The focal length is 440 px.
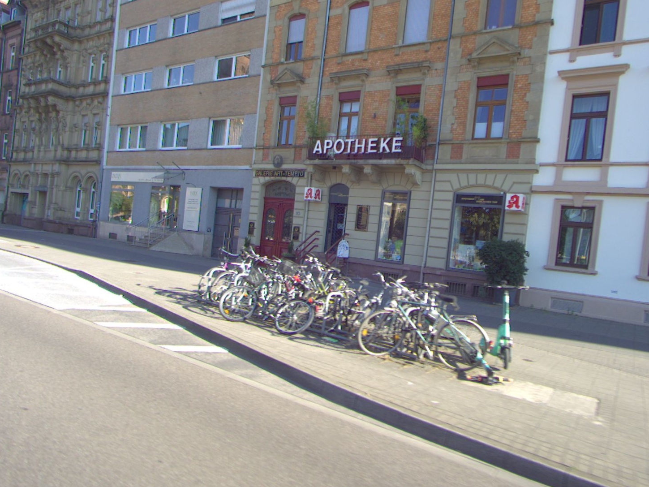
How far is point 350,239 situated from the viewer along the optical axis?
18.3 m

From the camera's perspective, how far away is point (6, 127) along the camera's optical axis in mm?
39051

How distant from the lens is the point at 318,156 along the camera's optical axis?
18.3 m

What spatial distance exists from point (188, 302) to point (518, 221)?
10.8 metres

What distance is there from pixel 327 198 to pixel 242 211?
16.8 ft

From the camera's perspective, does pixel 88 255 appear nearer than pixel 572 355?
No

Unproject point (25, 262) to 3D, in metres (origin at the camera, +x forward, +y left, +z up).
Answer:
(13.80, 8.69, -0.55)

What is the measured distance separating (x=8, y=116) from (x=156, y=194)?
2074 centimetres

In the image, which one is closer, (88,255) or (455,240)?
(455,240)

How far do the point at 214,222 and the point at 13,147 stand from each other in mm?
24362

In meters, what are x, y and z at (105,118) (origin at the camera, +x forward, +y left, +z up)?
(30.39, 14.10, 7.72)

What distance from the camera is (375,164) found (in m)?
16.6

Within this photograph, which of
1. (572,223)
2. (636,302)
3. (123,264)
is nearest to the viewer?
(636,302)

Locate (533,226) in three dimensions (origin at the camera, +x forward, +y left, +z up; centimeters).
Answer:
(1411, -694, 54)

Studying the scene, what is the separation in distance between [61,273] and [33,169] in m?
28.1

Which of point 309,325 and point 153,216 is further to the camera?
point 153,216

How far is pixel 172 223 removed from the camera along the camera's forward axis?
25.9m

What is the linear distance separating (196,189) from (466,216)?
14425 mm

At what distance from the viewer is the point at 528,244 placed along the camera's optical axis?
14180 millimetres

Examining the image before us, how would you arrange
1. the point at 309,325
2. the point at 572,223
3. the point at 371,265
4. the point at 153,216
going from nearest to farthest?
the point at 309,325
the point at 572,223
the point at 371,265
the point at 153,216

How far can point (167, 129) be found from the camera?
27.0m

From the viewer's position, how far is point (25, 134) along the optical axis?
37.3 meters

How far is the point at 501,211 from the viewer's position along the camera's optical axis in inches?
574
